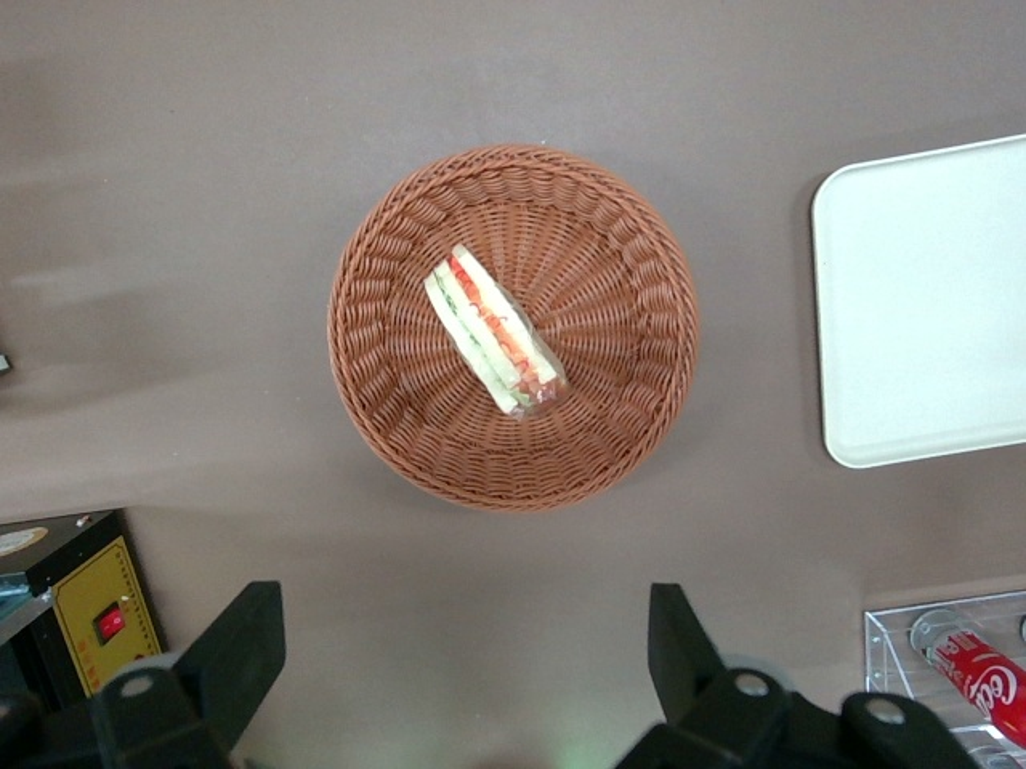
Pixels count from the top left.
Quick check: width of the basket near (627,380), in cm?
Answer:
Approx. 29.3 centimetres
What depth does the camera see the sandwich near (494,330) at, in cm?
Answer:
Approx. 45.2 centimetres
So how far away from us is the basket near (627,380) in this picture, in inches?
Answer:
Approx. 21.4 inches
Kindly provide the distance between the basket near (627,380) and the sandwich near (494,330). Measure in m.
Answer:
Approx. 0.149 metres
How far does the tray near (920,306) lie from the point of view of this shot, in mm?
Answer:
Approx. 539 millimetres
